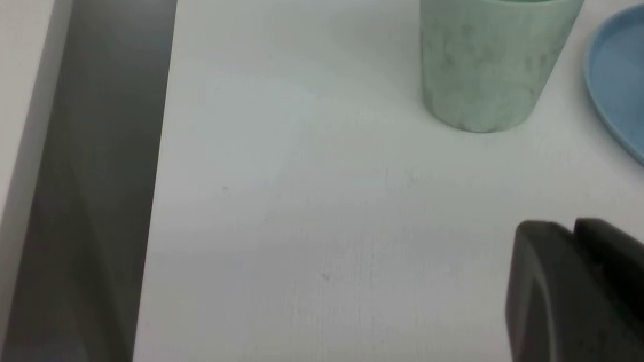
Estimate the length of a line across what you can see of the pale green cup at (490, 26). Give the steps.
Actual span ≈ 7.1 cm
Edge pixels: (419, 26), (572, 26)
Span in the image = 572 - 419 = 153 px
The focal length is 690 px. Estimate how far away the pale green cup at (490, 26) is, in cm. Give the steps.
Distance = focal length * actual span / span in the image = 690 * 7.1 / 153 = 32.0 cm
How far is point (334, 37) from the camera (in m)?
0.449
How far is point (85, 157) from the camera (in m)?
0.808
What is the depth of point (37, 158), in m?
0.407
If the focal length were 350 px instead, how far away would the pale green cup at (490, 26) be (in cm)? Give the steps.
Distance = focal length * actual span / span in the image = 350 * 7.1 / 153 = 16.2 cm
